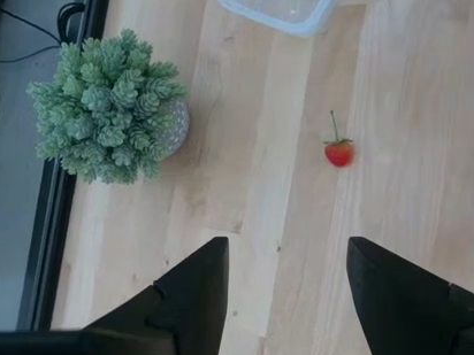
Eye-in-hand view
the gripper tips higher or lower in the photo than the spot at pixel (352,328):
higher
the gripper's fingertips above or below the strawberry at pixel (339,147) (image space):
below
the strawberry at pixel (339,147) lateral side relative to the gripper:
right
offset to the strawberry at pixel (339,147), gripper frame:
right by 6.8 cm; down by 2.6 cm; forward by 25.3 cm
